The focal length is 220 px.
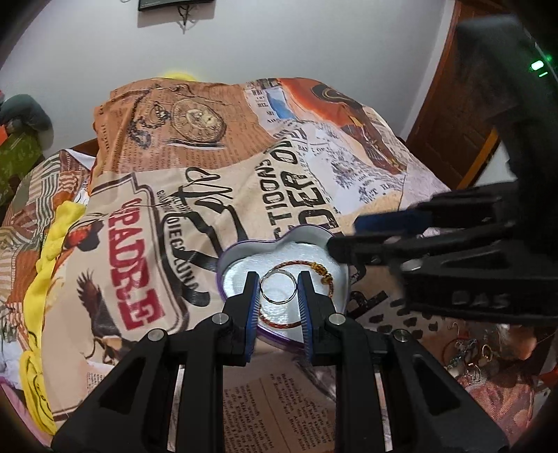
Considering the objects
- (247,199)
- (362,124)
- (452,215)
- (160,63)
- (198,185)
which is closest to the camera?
(452,215)

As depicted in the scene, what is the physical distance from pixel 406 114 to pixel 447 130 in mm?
487

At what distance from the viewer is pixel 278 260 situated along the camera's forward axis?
0.166 metres

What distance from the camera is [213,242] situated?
183 mm

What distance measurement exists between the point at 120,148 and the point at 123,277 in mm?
276

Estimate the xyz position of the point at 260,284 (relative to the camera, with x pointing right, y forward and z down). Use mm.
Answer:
(-14, 150, 43)

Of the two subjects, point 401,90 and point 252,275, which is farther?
point 401,90

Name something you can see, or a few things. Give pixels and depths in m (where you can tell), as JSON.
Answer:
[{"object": "bedspread", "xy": [195, 146], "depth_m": 0.364}, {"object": "heart-shaped tin", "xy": [244, 249], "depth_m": 0.161}, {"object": "silver ring", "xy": [279, 288]}]

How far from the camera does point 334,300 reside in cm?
14.4

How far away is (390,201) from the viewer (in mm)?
220

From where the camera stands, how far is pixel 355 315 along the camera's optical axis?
0.153 m

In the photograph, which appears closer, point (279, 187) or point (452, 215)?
point (452, 215)

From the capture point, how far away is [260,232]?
0.667 feet

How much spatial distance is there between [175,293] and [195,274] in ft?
0.080

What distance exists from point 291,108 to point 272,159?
374mm

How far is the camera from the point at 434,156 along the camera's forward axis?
1519 millimetres

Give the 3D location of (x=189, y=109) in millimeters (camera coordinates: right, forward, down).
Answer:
(-192, 383, -246)

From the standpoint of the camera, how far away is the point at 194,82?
1.478ft
